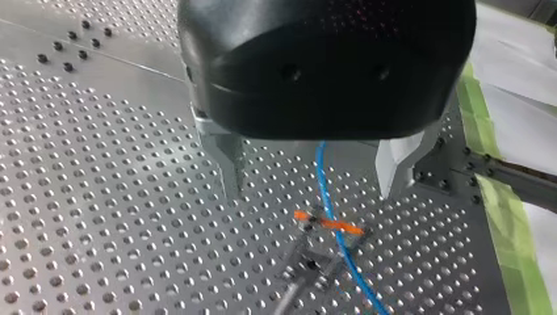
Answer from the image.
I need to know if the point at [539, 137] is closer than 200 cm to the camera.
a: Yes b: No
a: Yes
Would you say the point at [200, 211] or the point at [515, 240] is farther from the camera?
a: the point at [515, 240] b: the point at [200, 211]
a: the point at [515, 240]
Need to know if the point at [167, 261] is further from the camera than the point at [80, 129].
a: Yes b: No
b: No
